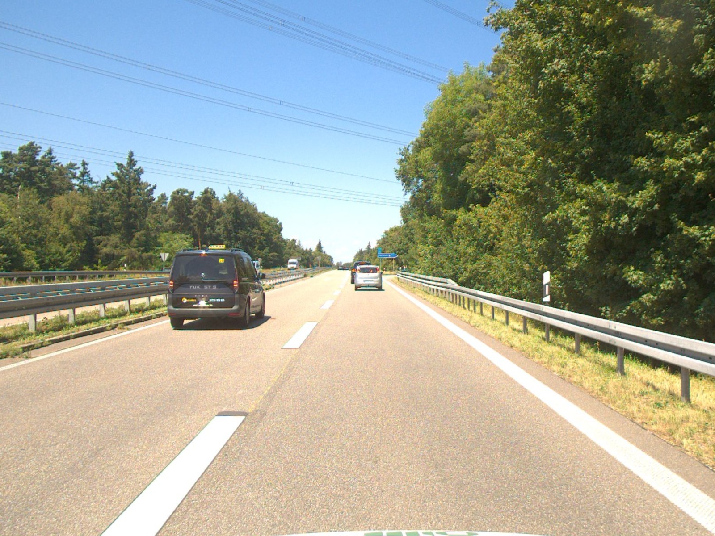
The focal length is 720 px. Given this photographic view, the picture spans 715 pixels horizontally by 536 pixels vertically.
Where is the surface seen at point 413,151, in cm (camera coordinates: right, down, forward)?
(476, -940, 6081)

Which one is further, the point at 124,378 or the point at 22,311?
the point at 22,311

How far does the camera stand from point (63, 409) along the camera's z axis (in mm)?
7966

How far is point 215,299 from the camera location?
15.3 meters

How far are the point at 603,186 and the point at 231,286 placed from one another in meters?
7.75

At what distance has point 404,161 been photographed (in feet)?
217

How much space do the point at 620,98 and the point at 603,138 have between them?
0.89 m

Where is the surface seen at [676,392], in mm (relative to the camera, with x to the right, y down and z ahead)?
(3836, 1426, 8548)

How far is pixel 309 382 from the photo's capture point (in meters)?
9.78

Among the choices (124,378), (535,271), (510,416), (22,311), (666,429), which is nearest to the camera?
(666,429)

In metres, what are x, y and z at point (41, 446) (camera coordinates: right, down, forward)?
(-2.70, 1.46, 6.28)

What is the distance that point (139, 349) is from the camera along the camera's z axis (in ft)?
45.6

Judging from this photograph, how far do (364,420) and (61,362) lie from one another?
263 inches

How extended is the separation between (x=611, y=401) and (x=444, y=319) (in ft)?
45.9

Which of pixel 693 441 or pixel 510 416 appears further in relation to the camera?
pixel 510 416

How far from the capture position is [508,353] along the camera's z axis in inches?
514

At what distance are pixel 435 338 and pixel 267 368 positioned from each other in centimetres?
575

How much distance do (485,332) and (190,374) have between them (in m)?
8.62

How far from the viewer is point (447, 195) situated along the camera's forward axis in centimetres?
4793

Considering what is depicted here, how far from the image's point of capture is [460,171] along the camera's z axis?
158 ft

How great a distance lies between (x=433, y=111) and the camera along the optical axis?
48.5m

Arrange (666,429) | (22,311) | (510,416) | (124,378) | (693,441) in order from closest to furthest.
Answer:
(693,441) < (666,429) < (510,416) < (124,378) < (22,311)

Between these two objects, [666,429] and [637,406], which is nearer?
[666,429]
